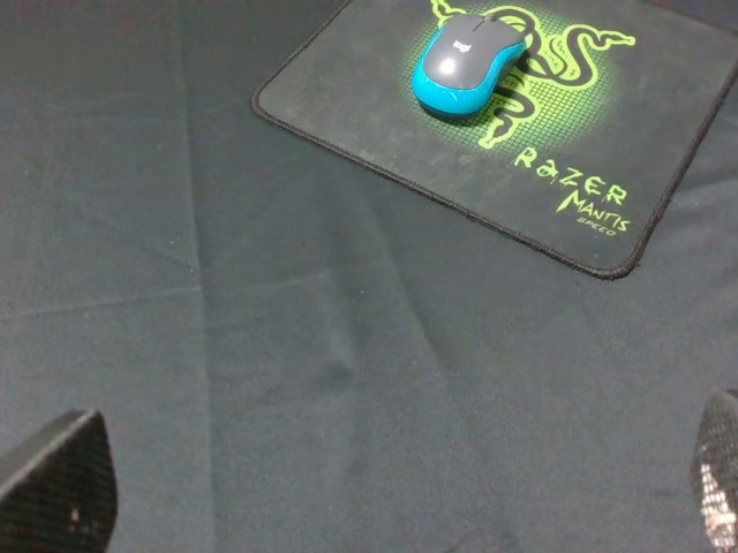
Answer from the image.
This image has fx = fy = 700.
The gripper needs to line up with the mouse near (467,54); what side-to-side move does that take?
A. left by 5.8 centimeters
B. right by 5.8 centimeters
B. right by 5.8 centimeters

